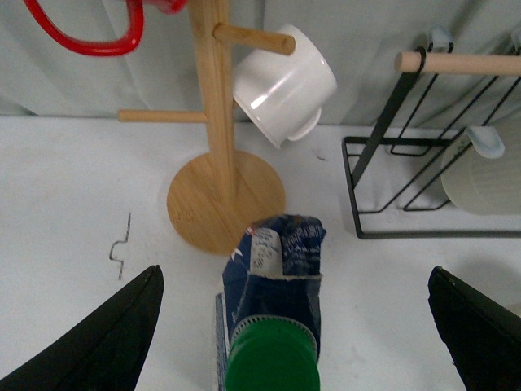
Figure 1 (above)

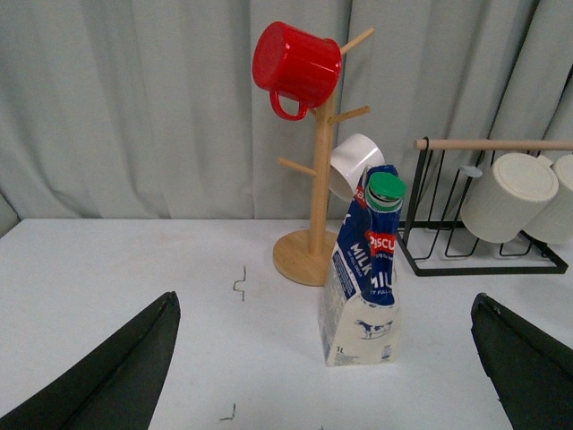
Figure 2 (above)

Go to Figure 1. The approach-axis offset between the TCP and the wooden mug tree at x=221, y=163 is 17.4 cm.
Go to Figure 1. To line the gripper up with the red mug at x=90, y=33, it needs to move 15.6 cm left.
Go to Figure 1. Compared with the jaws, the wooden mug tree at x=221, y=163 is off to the left.
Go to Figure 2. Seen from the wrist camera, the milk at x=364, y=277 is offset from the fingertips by 6.0 cm right.
